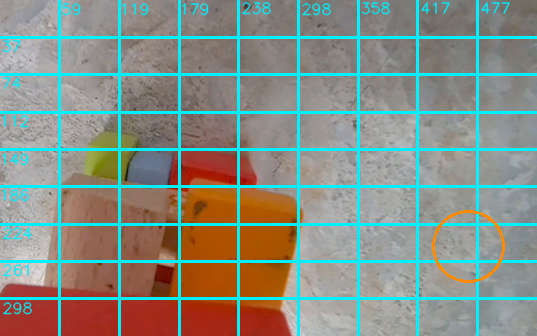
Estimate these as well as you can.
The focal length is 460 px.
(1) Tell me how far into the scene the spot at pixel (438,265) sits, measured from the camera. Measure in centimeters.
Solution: The depth of the spot at pixel (438,265) is 21.1cm.
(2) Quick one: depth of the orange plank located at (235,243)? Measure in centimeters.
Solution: By my estimate, the orange plank located at (235,243) is 11.9cm from the camera.
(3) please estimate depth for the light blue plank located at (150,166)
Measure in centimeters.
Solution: The camera is separated from the light blue plank located at (150,166) by 15.8cm.
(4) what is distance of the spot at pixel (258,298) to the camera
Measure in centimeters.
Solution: The spot at pixel (258,298) appears at a camera distance of 12.3cm.
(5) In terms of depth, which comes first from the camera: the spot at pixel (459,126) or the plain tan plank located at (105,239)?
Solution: Measured from the camera, the closer of the spot at pixel (459,126) and the plain tan plank located at (105,239) is the plain tan plank located at (105,239).
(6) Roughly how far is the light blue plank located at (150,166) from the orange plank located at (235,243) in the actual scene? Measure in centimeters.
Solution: The distance of the light blue plank located at (150,166) from the orange plank located at (235,243) is about 5.4cm.
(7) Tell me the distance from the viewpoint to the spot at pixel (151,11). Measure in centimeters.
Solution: The spot at pixel (151,11) appears at a camera distance of 17.4cm.
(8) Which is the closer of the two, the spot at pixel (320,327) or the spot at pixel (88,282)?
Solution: Comparing how far the spot at pixel (320,327) and the spot at pixel (88,282) are from the camera, the nearer is the spot at pixel (88,282).
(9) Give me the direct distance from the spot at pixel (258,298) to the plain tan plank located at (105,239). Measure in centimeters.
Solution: The direct distance between the spot at pixel (258,298) and the plain tan plank located at (105,239) works out to 4.2cm.
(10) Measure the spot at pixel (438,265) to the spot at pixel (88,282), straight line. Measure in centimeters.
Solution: The vector from the spot at pixel (438,265) to the spot at pixel (88,282) has a length of 14.6cm.
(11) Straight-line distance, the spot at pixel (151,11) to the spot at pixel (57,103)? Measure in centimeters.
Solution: From the spot at pixel (151,11) to the spot at pixel (57,103) it is 5.0cm.
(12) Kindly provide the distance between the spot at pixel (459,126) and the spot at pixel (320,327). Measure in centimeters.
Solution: The distance of the spot at pixel (459,126) from the spot at pixel (320,327) is about 9.1cm.
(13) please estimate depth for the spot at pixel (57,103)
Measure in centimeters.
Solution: The depth at the spot at pixel (57,103) is 17.5cm.
